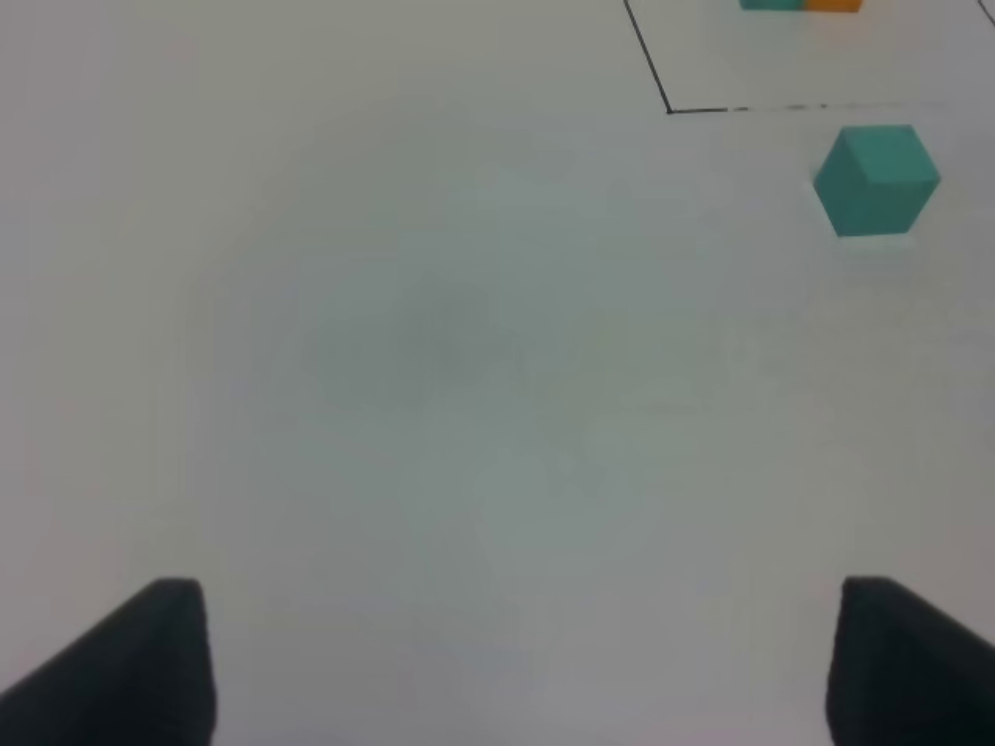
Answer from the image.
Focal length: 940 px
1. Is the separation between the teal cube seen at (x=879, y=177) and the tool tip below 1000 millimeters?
yes
